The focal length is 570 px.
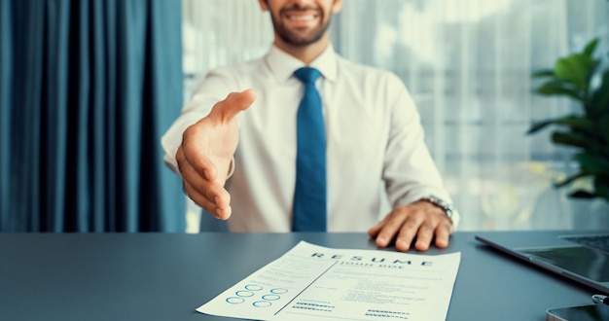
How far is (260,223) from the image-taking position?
4.94 feet

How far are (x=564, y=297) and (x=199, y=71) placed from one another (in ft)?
7.62

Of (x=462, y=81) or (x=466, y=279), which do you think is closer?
(x=466, y=279)

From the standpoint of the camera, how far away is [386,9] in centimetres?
258

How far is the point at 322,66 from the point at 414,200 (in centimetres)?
57

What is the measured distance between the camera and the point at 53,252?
0.77 metres

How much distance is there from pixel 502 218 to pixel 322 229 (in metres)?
1.50

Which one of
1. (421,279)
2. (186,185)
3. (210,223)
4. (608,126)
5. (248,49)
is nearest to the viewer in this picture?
(421,279)

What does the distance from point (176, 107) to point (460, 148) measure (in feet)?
4.26

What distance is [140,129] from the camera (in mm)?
2492

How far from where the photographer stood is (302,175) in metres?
1.41

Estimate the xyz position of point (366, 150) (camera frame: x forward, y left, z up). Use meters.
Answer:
(1.54, -0.17, 0.03)

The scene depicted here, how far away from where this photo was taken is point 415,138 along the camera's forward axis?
5.16 feet

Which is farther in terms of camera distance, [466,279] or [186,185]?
[186,185]

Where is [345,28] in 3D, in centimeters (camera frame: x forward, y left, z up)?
(259, -19, 60)

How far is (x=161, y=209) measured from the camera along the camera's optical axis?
7.95 ft

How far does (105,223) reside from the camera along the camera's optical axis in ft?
8.05

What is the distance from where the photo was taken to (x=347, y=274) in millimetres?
647

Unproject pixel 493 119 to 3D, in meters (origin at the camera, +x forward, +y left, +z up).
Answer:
(2.56, -0.85, 0.19)

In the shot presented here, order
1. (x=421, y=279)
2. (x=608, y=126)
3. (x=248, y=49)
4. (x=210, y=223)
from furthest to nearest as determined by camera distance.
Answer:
(x=248, y=49) > (x=608, y=126) > (x=210, y=223) > (x=421, y=279)

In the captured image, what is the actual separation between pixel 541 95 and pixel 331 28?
98cm

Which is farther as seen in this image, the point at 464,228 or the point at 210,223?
the point at 464,228

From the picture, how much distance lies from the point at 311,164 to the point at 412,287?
0.84 meters
